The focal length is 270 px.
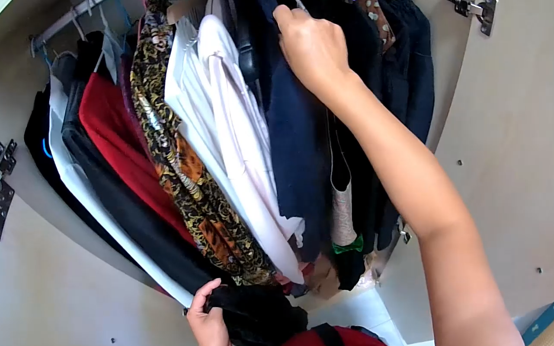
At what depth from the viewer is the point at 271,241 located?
602mm

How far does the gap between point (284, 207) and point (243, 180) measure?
111mm

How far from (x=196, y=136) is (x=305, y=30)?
0.759 feet

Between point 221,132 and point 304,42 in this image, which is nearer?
point 304,42

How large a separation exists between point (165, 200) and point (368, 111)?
0.375m

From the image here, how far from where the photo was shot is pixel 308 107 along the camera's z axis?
0.396 metres

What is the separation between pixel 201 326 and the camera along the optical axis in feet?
1.168

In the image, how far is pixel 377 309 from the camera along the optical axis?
129.0 centimetres

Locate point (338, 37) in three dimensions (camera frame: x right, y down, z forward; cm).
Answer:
(7.0, -16.4, 28.4)

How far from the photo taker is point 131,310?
0.523 m

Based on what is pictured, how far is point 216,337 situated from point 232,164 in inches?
11.03

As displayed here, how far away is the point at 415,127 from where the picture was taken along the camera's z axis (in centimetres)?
48.9

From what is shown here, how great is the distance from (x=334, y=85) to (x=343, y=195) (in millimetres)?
280

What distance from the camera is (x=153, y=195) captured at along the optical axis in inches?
17.49

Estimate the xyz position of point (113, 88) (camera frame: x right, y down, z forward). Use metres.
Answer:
(-0.303, -0.157, 0.403)

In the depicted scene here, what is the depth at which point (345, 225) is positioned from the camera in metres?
0.595

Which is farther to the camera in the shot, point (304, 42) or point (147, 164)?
point (147, 164)

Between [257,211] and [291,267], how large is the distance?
0.266 m

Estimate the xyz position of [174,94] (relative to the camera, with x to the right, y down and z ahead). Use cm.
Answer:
(-14.7, -11.1, 34.7)

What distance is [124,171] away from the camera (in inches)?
15.57
